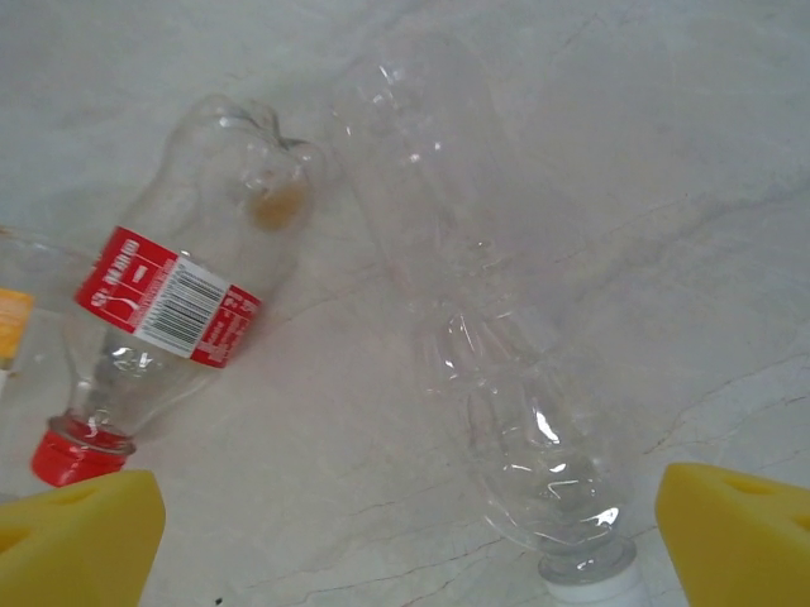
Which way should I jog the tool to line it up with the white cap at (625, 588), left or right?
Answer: Right
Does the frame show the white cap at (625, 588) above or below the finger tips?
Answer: Below
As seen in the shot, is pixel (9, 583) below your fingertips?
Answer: Yes
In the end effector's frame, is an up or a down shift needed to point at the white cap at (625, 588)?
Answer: Down
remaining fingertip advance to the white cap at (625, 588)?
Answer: 1.2 inches
